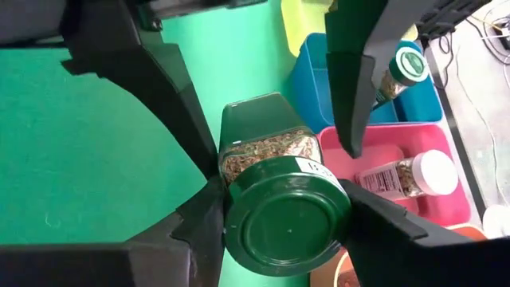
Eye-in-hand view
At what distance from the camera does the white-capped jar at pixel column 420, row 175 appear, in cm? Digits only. 25.9
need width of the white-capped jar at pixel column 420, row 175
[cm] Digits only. 4.1
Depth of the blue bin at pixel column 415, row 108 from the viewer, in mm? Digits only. 375
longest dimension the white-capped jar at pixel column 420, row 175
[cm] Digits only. 11.0
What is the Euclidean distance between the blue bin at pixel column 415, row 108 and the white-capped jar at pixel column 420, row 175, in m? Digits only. 0.158
